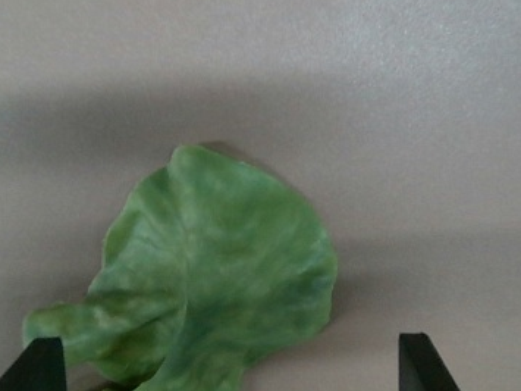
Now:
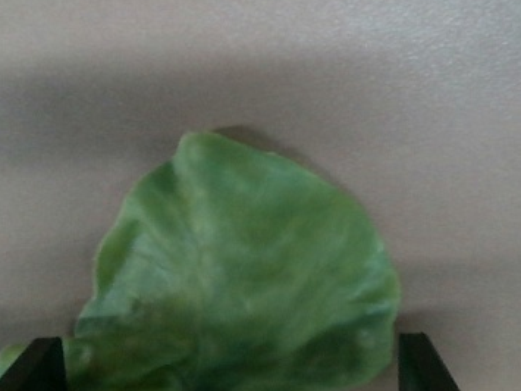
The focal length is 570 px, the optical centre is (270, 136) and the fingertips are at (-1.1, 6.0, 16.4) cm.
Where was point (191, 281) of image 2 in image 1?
[179, 255]
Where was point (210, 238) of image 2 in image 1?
[195, 223]
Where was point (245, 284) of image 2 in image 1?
[220, 256]
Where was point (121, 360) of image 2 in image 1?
[121, 318]
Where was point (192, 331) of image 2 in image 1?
[179, 290]
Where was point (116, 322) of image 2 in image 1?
[118, 289]
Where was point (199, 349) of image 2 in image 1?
[183, 307]
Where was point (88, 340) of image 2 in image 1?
[97, 303]
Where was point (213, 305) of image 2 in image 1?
[195, 270]
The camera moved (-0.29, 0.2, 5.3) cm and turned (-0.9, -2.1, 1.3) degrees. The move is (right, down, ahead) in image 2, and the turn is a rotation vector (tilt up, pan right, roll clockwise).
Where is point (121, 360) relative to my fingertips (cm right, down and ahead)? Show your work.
Same point in image 1: (121, 318)
Lens distortion: small
With the camera's turn undone = (121, 318) rotated by (0.9, 2.1, -1.3) degrees = (148, 310)
Parallax in y = 310 - 360 = -50 px
Pixels from centre = 310 - 136 = 174 px
Depth = (focal length * move down - pixels from centre * move ahead) / parallax = (570 * 0.2 - 174 * 5.3) / (-50) = (114 - 922.2) / (-50) = -808.2 / (-50) = 16.2 cm
Right of the camera = (x - centre x) * depth / focal length = (121 - 270) * 16.2 / 570 = -4.2 cm
Down from the camera = (y - centre y) * depth / focal length = (360 - 136) * 16.2 / 570 = 6.4 cm
From the fingertips = (right, down, depth) - fingertips = (-4.2, 6.4, 16.2) - (-1.1, 6.0, 16.4) = (-3.1, 0.4, -0.2) cm
Between the fingers? maybe
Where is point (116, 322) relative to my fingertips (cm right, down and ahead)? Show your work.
Same point in image 1: (118, 289)
Lens distortion: small
With the camera's turn undone = (118, 289) rotated by (0.9, 2.1, -1.3) degrees = (144, 281)
Parallax in y = 281 - 322 = -41 px
Pixels from centre = 281 - 136 = 145 px
Depth = (focal length * move down - pixels from centre * move ahead) / parallax = (570 * 0.2 - 145 * 5.3) / (-41) = (114 - 768.5) / (-41) = -654.5 / (-41) = 16.0 cm
Right of the camera = (x - centre x) * depth / focal length = (116 - 270) * 16.0 / 570 = -4.3 cm
Down from the camera = (y - centre y) * depth / focal length = (322 - 136) * 16.0 / 570 = 5.2 cm
From the fingertips = (right, down, depth) - fingertips = (-4.3, 5.2, 16.0) - (-1.1, 6.0, 16.4) = (-3.2, -0.8, -0.4) cm
Between the fingers? maybe
